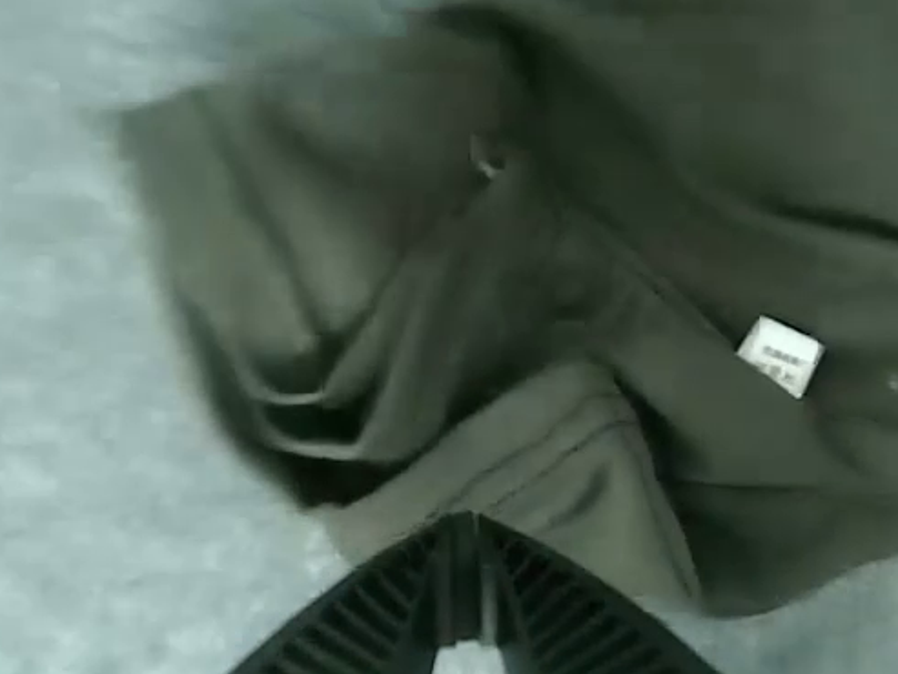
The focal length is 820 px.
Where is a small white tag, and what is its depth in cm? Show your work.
Pixel: (780, 356)
Endpoints: (750, 332), (812, 373)
Apparent size = sqrt((812 - 750)^2 + (373 - 332)^2) = 74 px
Physical size: about 1.6 cm
Depth = focal length * physical size / apparent size = 820 * 1.6 / 74 = 17.7 cm
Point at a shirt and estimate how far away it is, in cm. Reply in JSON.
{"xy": [673, 285], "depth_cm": 17.9}
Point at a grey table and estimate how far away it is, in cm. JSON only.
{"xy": [53, 560], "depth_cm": 22.1}
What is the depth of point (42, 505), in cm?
21.7
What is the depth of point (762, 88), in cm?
16.8
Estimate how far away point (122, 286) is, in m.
0.203
